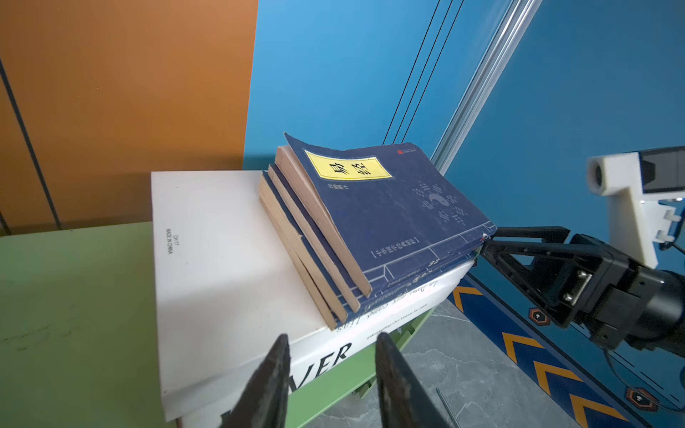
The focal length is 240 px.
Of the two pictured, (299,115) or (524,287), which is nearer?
(524,287)

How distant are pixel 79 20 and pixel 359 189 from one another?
0.270 metres

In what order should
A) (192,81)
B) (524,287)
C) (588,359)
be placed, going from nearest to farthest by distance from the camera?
(524,287), (192,81), (588,359)

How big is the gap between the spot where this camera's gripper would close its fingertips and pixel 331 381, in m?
0.289

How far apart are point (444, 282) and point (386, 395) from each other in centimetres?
18.1

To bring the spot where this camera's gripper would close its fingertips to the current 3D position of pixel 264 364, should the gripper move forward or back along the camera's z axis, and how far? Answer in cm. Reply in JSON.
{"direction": "back", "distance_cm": 1.9}

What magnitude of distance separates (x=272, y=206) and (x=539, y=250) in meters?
0.227

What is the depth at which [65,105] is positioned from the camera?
0.732 ft

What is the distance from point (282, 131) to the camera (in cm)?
37.6

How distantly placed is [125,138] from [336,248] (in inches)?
10.79

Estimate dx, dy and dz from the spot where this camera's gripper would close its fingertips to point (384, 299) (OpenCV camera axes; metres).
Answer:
(0.034, 0.004, 0.063)

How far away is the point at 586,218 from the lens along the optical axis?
1.709 ft

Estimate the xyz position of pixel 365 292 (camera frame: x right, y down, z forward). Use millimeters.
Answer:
(18, 44, 136)

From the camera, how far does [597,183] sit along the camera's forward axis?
21.0 centimetres

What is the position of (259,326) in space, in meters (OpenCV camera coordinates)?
(-0.041, 0.060, 0.132)

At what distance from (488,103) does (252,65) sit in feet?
2.011

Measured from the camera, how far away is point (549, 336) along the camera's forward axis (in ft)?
1.954

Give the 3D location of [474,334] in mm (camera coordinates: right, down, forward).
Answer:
(375, 309, 638)

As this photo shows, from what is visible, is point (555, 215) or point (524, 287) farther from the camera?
point (555, 215)

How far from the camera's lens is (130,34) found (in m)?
0.223

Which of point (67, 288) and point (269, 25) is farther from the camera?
point (269, 25)

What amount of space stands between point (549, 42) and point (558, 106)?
13.4 centimetres

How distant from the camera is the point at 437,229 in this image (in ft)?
0.669

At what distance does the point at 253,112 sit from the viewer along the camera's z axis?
333 millimetres

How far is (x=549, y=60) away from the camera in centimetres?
53.0

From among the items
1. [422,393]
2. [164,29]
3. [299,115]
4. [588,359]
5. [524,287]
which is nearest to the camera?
[422,393]

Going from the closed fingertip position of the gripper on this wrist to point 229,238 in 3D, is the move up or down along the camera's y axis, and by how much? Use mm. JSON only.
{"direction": "up", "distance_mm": 32}
